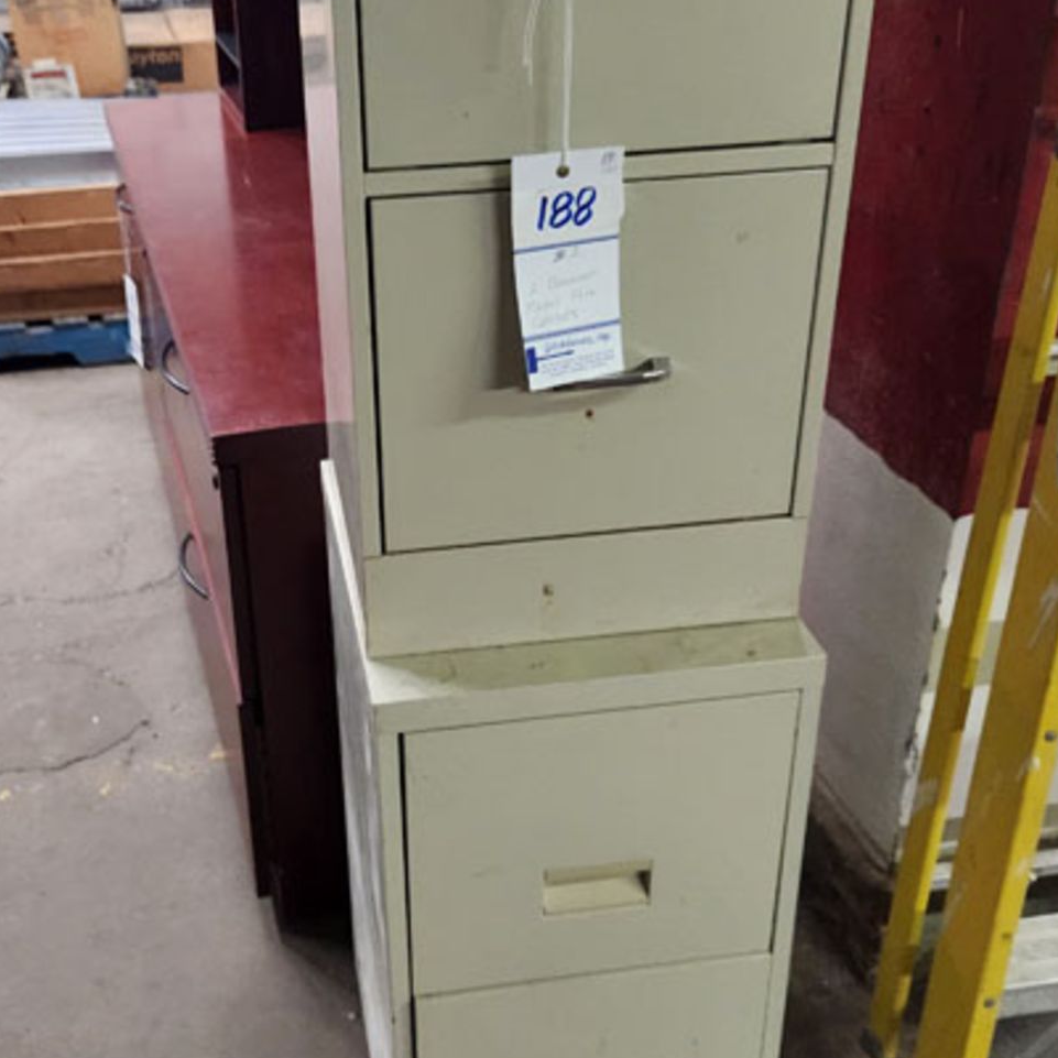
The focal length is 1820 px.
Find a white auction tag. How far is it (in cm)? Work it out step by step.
Pixel: (569, 262)
Endpoints: (569, 152), (569, 382)
Apparent size = 382 - 152 = 230 px
Physical size: about 16.1 cm
Depth = focal length * physical size / apparent size = 1820 * 16.1 / 230 = 127.4 cm
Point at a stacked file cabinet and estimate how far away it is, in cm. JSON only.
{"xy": [625, 490], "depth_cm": 138.7}
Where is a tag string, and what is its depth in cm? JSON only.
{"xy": [569, 35], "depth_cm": 121.9}
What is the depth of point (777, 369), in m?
1.356
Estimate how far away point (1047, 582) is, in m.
1.480
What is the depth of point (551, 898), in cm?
150.9
